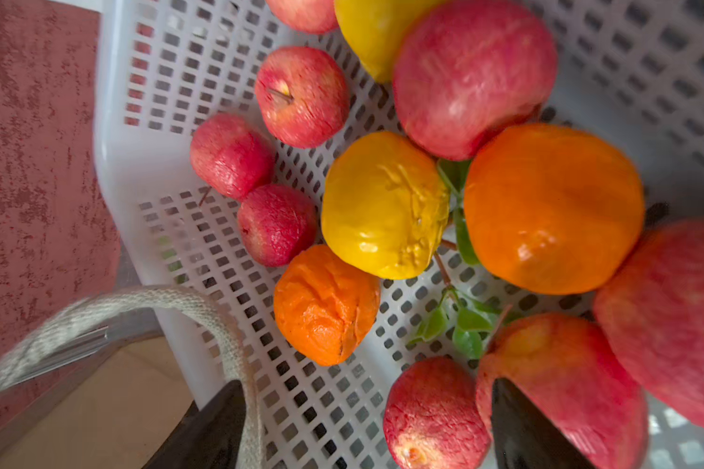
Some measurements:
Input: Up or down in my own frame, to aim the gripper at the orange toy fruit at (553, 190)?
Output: Up
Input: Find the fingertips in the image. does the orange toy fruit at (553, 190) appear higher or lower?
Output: Higher
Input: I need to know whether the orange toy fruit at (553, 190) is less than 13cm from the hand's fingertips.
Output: Yes
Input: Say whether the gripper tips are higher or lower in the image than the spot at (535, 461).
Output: Higher
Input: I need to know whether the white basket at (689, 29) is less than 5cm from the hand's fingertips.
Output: No
